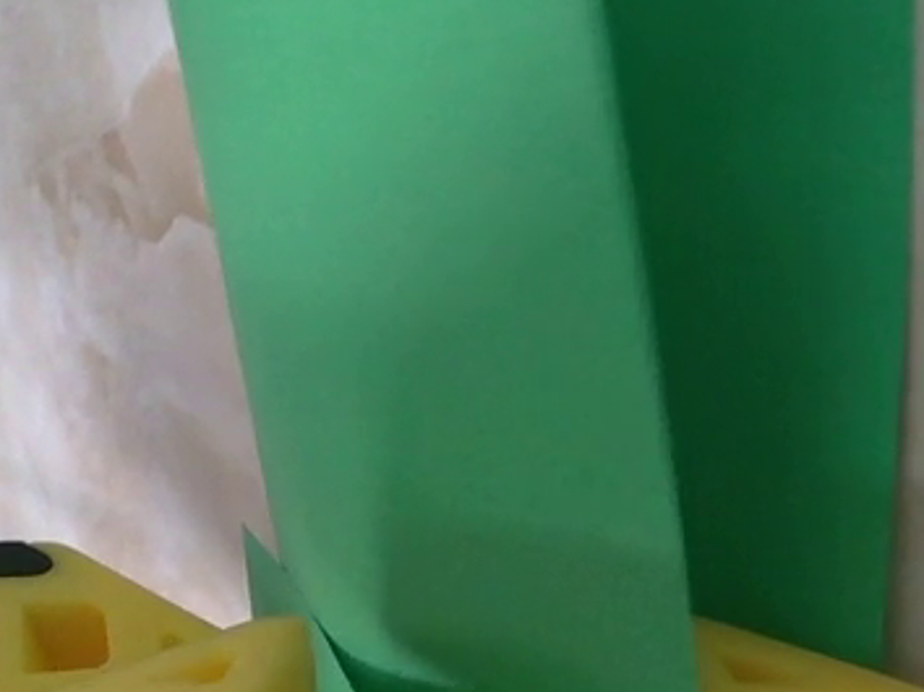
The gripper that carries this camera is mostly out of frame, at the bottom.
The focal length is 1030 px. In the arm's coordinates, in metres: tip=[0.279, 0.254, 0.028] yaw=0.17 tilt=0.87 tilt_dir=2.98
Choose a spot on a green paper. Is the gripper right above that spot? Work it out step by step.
Green paper: pixel (546, 547)
Spot straight below the gripper: (482, 665)
Offset right in the image ≈ 0.011 m
Offset up in the image ≈ 0.017 m
Image right, in the arm's axes = (cos(yaw), sin(yaw)) = (cos(0.17), sin(0.17)) = (0.986, 0.169)
Image up, in the arm's axes = (-sin(yaw), cos(yaw)) = (-0.169, 0.986)
Move = offset right * image right + offset up * image up = 0.011 * (0.986, 0.169) + 0.017 * (-0.169, 0.986) = (0.008, 0.019) m
Target = tip + move = (0.279, 0.254) + (0.008, 0.019) = (0.287, 0.273) m
Length of the move = sqrt(0.008^2 + 0.019^2) = 0.021 m
Lined up (within 0.02 m)? 0.021 >= 0.02, so no
